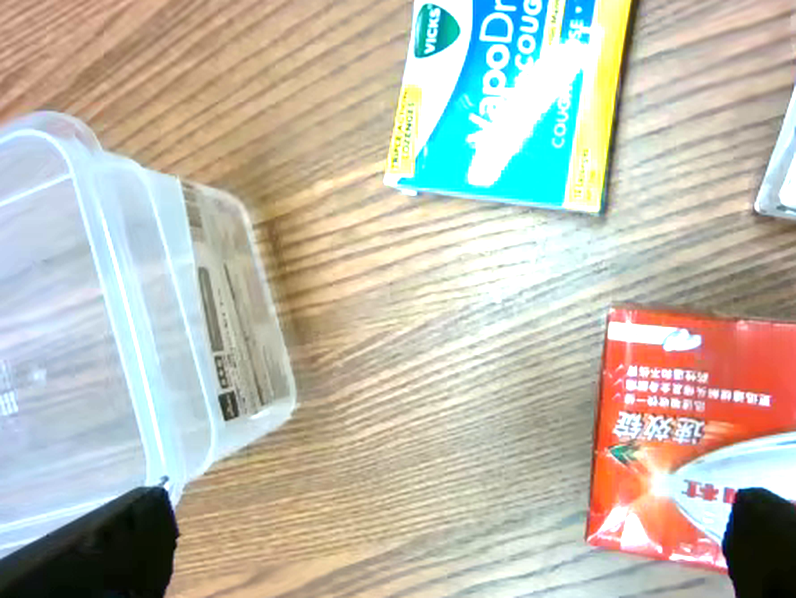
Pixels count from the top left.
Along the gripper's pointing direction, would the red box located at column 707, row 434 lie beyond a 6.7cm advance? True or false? true
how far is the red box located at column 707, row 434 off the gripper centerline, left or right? right by 8.9cm
